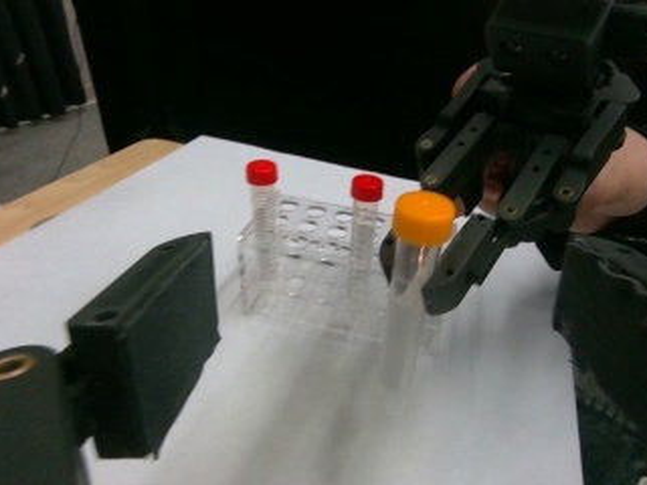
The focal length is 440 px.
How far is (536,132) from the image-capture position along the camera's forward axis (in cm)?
19.4

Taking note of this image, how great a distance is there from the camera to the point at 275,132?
127.2 centimetres

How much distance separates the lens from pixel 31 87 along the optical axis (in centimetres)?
214.8

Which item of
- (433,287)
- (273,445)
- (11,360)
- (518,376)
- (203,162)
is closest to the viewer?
(11,360)

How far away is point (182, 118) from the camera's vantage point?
57.89 inches

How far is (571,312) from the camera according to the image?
8.5 cm

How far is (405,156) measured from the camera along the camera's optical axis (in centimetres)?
110.5

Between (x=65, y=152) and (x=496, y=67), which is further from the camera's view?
(x=65, y=152)

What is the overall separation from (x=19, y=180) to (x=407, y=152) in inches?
61.48

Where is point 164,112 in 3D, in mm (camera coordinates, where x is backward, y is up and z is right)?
(-1503, 439, -531)

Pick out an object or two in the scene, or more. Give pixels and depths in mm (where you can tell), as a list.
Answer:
- clear plastic rack [310,265]
- held tube [421,227]: 146 mm

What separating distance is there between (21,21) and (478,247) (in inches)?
100.19

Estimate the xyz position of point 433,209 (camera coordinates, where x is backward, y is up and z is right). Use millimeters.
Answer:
(-149, 11, 38)

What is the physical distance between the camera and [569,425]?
0.282m

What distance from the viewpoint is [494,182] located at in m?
0.241

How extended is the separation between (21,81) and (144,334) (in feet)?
8.402

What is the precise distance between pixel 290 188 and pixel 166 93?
110.4cm

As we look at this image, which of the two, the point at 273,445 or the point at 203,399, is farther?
the point at 203,399
